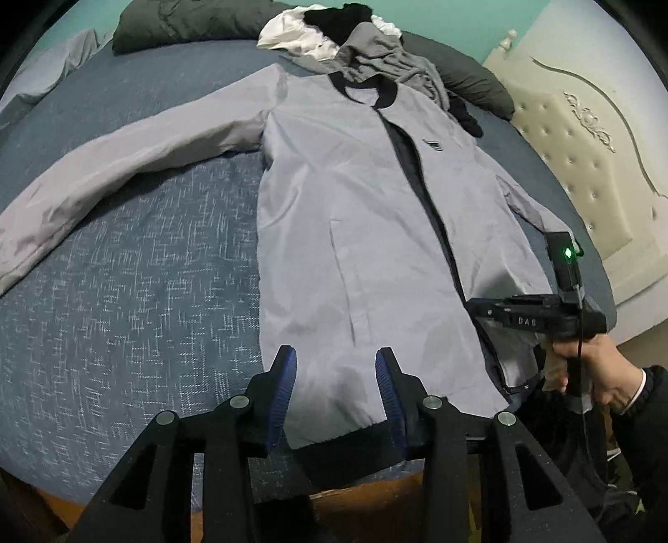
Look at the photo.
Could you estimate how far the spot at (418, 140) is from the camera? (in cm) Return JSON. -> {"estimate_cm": 42.7}
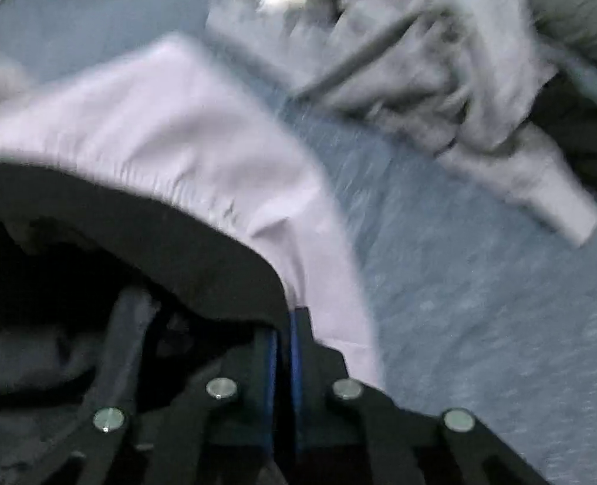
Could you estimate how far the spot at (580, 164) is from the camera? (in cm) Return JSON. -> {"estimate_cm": 34.1}
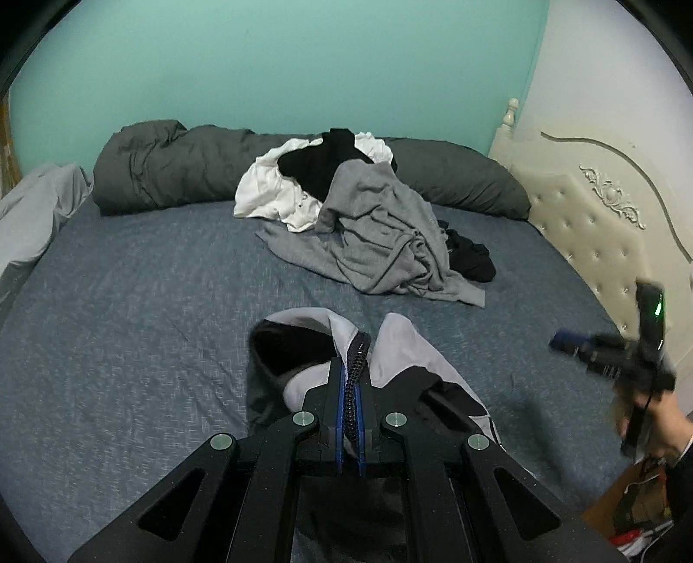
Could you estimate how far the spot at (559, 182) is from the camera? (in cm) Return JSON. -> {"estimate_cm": 81.9}
